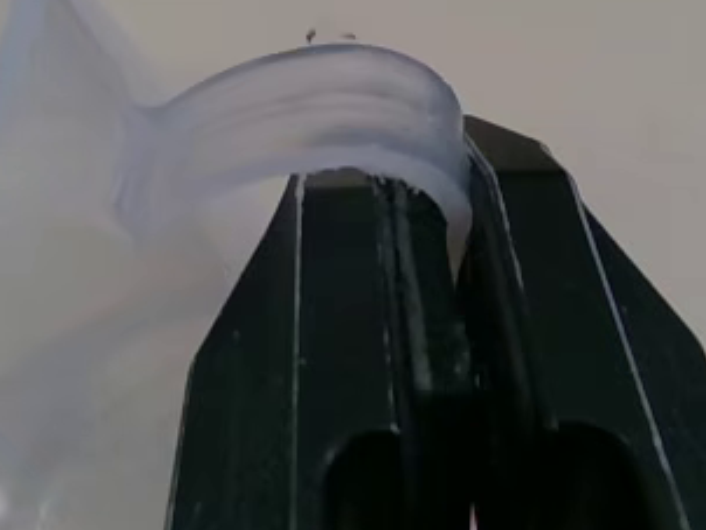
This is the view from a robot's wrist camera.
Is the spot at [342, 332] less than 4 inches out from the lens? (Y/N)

Y.

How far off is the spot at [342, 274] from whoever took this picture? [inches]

Roughly 2.7 inches from the viewpoint.

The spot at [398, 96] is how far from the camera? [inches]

I'd estimate 3.3 inches.

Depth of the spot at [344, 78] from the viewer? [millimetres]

85 millimetres or so.

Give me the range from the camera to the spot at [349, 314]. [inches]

Its depth is about 2.6 inches.

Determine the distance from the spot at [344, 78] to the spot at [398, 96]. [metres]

The distance is about 0.006 metres.

